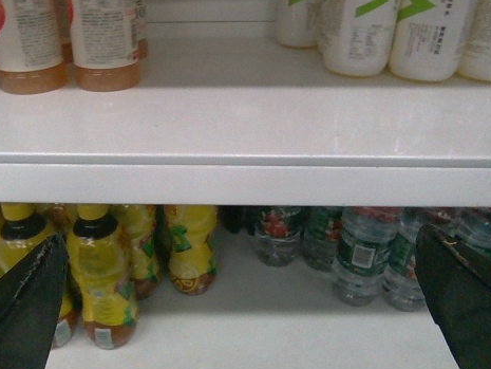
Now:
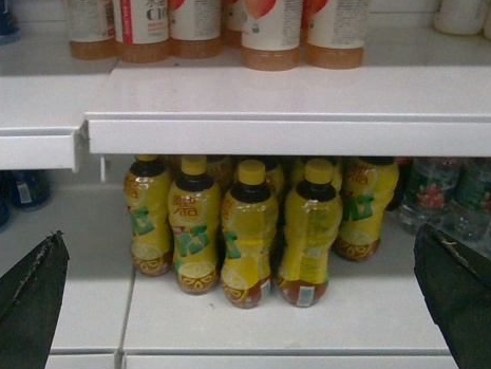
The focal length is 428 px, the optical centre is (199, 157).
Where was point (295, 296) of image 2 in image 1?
[94, 338]
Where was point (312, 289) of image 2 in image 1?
[108, 331]
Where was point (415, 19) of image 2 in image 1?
[258, 29]
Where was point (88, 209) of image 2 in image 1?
out of view
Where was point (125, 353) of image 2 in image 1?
out of view
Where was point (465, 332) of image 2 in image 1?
on the gripper
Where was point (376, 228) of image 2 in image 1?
[204, 260]
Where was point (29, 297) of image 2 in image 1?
on the gripper
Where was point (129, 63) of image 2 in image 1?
out of view
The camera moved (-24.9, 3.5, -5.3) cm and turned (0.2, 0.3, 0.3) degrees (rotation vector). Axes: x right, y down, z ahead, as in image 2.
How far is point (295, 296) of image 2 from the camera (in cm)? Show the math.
Match in image 1: (94, 338)
Lens distortion: small
Without the rotation = (94, 338) rotated by (-0.2, -0.3, -0.3) degrees = (92, 341)
Disparity in x = 92 - 295 = -203 px
Pixels from centre = 92 - 199 = -107 px
Depth = (focal length × move right - pixels from centre × move ahead) / disparity = (428 × (-24.9) - (-107) × (-5.3)) / (-203) = (-10657.2 - 567.1) / (-203) = -11224.3 / (-203) = 55.3 cm
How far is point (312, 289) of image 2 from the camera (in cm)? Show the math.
Match in image 1: (108, 331)
Lens distortion: small
Without the rotation = (108, 331) rotated by (-0.2, -0.3, -0.3) degrees = (106, 333)
Disparity in x = 106 - 312 = -206 px
Pixels from centre = 106 - 199 = -93 px
Depth = (focal length × move right - pixels from centre × move ahead) / disparity = (428 × (-24.9) - (-93) × (-5.3)) / (-206) = (-10657.2 - 492.9) / (-206) = -11150.1 / (-206) = 54.1 cm
